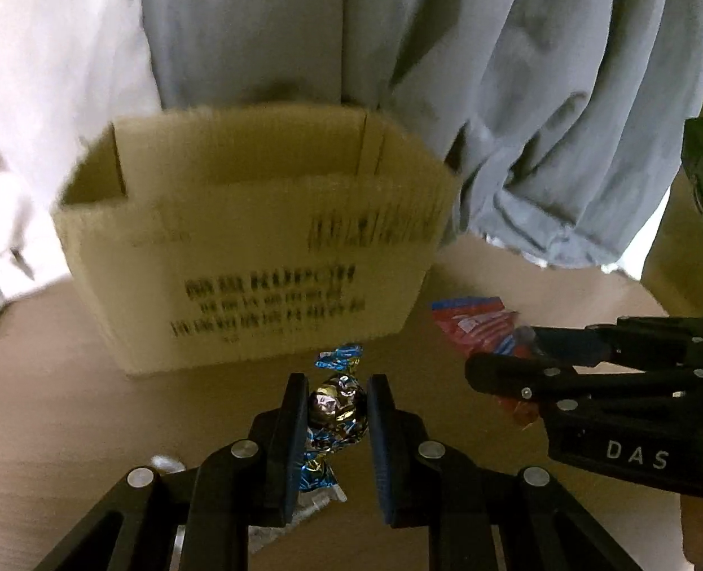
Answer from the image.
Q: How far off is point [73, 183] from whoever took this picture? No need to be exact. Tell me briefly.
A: 142 mm or so.
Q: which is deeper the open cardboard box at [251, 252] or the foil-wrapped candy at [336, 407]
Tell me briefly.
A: The open cardboard box sits farther back.
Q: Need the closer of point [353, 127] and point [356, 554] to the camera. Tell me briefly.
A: Going with point [356, 554].
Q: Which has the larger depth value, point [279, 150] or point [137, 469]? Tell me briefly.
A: Probably point [279, 150].
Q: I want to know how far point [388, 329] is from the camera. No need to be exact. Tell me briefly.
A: 283 mm or so.
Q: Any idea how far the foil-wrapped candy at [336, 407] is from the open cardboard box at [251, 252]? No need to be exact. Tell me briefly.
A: 101 mm
